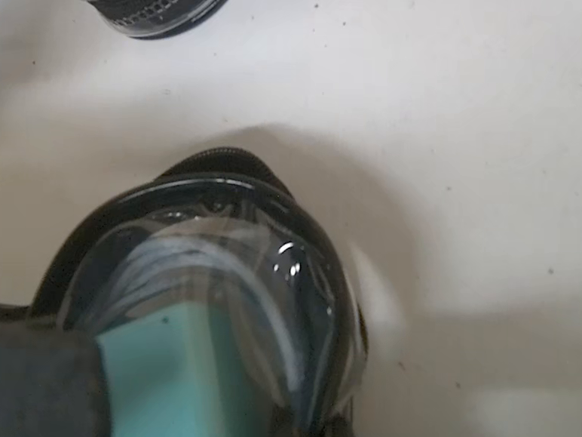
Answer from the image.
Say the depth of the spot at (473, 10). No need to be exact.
approx. 122 millimetres
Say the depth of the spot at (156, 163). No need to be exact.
approx. 165 millimetres
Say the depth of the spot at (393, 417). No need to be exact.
approx. 120 millimetres
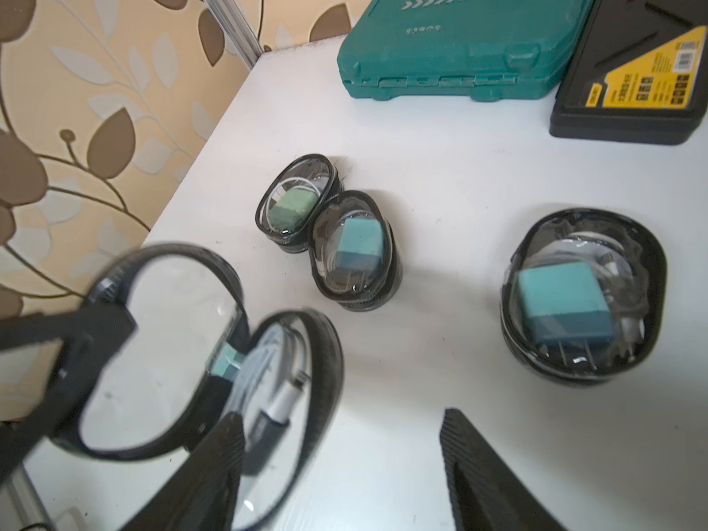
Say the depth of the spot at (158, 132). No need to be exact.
approx. 506 millimetres
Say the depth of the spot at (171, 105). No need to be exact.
approx. 515 millimetres
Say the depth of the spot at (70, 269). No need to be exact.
approx. 433 millimetres
